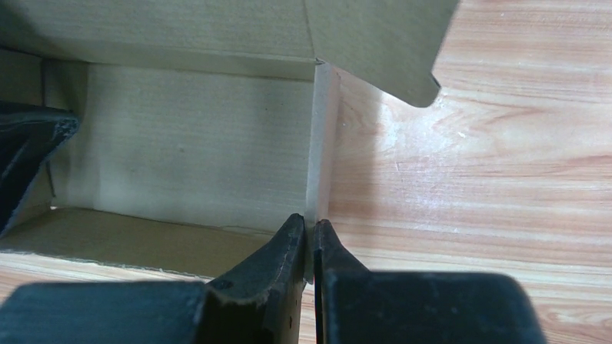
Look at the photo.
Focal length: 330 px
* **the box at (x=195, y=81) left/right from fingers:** left by 6.2 centimeters
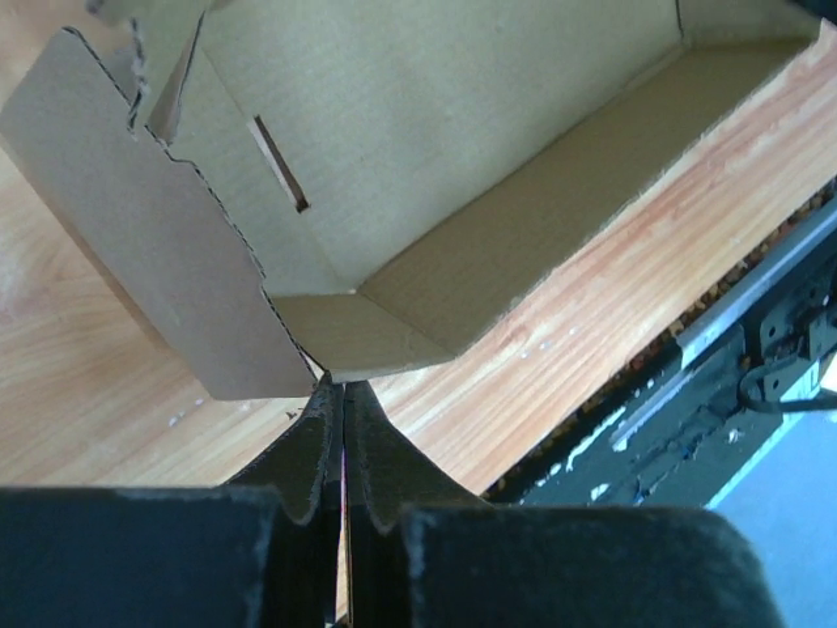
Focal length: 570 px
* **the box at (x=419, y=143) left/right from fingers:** right by 2.4 centimeters
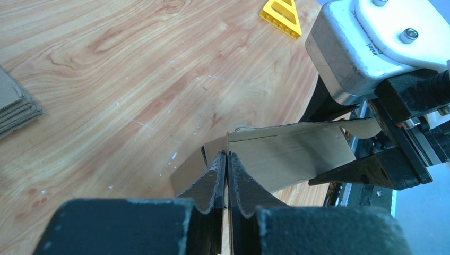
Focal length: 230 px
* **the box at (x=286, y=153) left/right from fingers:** right by 5.3 centimeters
